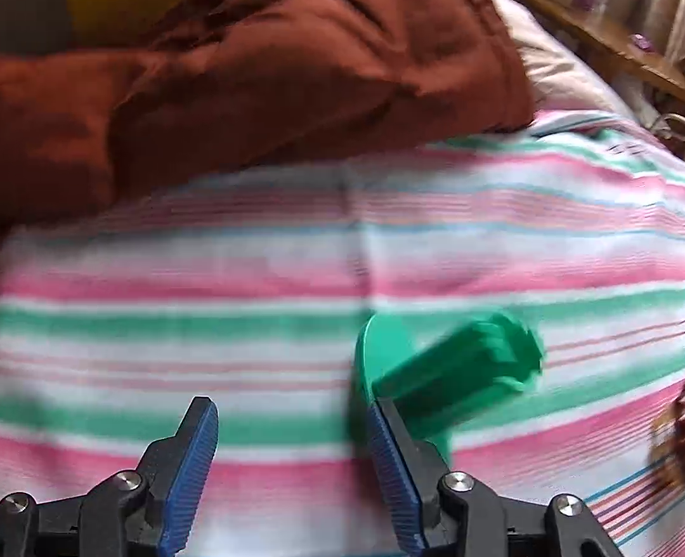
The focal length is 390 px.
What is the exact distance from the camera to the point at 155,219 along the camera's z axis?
184 millimetres

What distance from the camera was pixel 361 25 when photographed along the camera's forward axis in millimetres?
211

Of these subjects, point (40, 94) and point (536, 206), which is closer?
point (40, 94)

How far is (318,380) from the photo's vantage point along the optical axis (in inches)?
5.93

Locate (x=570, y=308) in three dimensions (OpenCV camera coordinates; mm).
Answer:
(125, 14, 186)

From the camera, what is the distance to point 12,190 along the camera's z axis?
0.150 meters

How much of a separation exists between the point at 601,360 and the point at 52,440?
263 millimetres

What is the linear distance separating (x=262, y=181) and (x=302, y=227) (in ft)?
0.129

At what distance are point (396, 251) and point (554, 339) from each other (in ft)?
0.305

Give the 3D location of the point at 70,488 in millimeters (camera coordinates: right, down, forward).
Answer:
(-102, 80, 106)

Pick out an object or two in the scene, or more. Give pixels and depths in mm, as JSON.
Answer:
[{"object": "striped bed cover", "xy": [110, 302], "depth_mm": 155}]

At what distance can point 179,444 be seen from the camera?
8.7 cm

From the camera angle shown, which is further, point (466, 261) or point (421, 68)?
point (421, 68)

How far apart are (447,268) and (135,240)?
156mm

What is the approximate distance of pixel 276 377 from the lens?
0.488ft

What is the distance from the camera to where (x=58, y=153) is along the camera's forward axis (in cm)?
15.0

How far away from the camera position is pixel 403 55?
0.217 m
